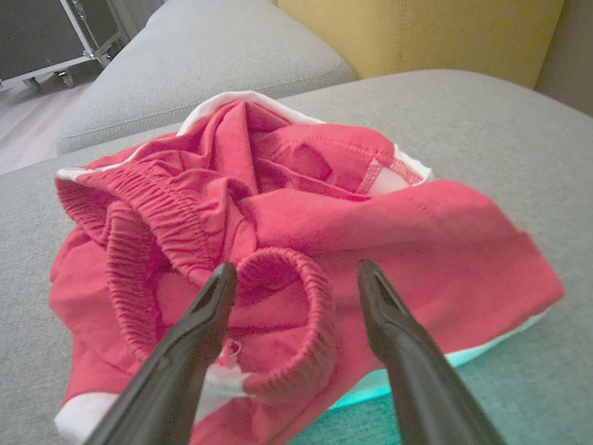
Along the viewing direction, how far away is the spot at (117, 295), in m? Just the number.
0.112
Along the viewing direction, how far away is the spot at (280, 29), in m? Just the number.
0.724
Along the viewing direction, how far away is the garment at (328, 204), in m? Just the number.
0.123
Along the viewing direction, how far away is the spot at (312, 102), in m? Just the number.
0.342
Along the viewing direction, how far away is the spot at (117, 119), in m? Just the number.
0.513
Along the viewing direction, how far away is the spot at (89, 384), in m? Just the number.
0.109
